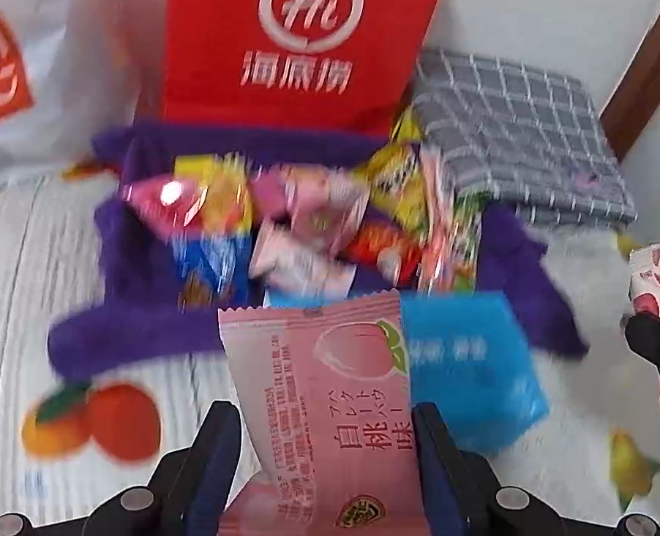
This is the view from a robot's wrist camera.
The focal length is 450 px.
Depth estimate for pixel (611, 279), please.
1) 0.111m
2) 0.220m
3) 0.852m
4) 0.433m
Answer:
4
Which is farther out, pixel (220, 129) or pixel (77, 53)?
1) pixel (77, 53)
2) pixel (220, 129)
Answer:
2
Give an estimate of the distance between pixel (77, 53) and pixel (611, 279).
1) 1.686m
2) 2.950m
3) 0.963m
4) 0.550m
Answer:
4
In this image, is pixel (339, 242) over 0.7m away from the camera?
1) Yes
2) No
Answer:
2
I'd like to know the distance between pixel (606, 273) and pixel (129, 306).
1) 0.473m
2) 0.233m
Answer:
1
